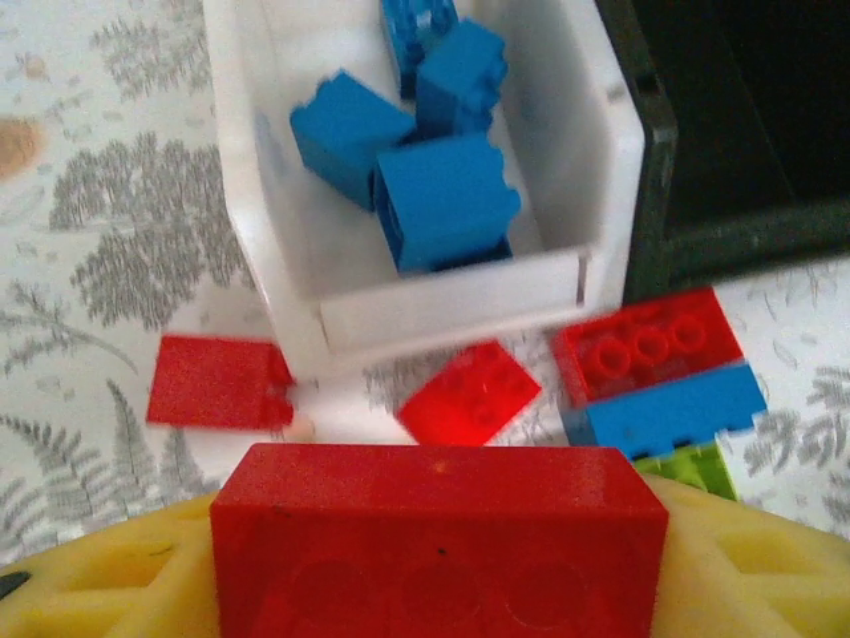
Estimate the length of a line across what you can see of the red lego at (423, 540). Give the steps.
Actual size ≈ 6.0 cm
Endpoints: (214, 540), (663, 540)
Apparent size = 663 − 214 = 449 px
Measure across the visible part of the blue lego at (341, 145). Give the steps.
Actual size ≈ 3.9 cm
Endpoints: (322, 176), (375, 95)
Apparent size = √((375 − 322)² + (176 − 95)²) = 97 px
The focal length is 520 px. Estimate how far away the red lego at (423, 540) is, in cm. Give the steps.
Distance from the camera = focal length × actual size ÷ apparent size = 520 × 6.0 ÷ 449 = 6.9 cm
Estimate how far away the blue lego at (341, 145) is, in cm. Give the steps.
Distance from the camera = focal length × actual size ÷ apparent size = 520 × 3.9 ÷ 97 = 20.9 cm
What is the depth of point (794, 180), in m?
0.232
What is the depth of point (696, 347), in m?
0.194
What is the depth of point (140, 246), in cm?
21.7
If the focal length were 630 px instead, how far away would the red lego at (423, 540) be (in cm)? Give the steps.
Distance from the camera = focal length × actual size ÷ apparent size = 630 × 6.0 ÷ 449 = 8.4 cm
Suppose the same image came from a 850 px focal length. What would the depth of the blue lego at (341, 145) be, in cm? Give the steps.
Distance from the camera = focal length × actual size ÷ apparent size = 850 × 3.9 ÷ 97 = 34.2 cm
